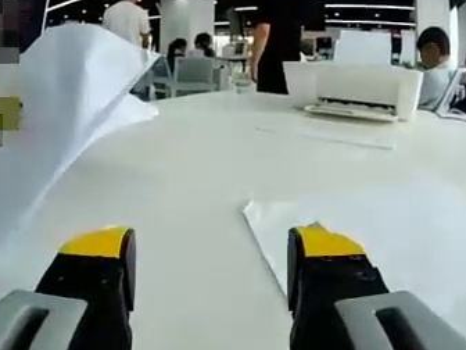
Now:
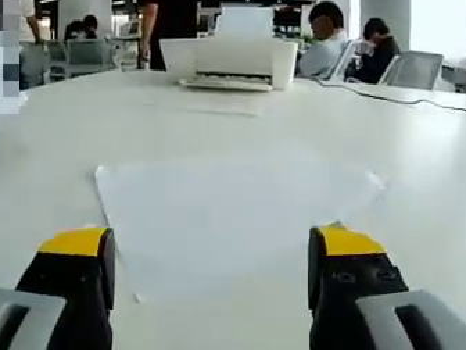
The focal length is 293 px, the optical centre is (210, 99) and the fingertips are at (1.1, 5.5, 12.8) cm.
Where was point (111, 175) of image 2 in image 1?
[261, 210]
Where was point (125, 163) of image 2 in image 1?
[273, 196]
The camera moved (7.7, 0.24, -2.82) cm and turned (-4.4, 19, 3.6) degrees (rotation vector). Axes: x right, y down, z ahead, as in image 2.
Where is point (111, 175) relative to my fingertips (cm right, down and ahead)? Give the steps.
Same point in image 1: (261, 210)
Lens distortion: too large to triangulate
Depth ≈ 31.8 cm
Right of the camera ≈ -11.4 cm
Down from the camera ≈ 8.8 cm
From the fingertips = (right, down, depth) - fingertips = (-11.4, 8.8, 31.8) - (1.1, 5.5, 12.8) = (-12.5, 3.3, 19.0) cm
Between the fingers? no
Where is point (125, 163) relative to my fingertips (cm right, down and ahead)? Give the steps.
Same point in image 1: (273, 196)
Lens distortion: too large to triangulate
Depth ≈ 35.5 cm
Right of the camera ≈ -10.7 cm
Down from the camera ≈ 8.1 cm
From the fingertips = (right, down, depth) - fingertips = (-10.7, 8.1, 35.5) - (1.1, 5.5, 12.8) = (-11.8, 2.6, 22.7) cm
Between the fingers? no
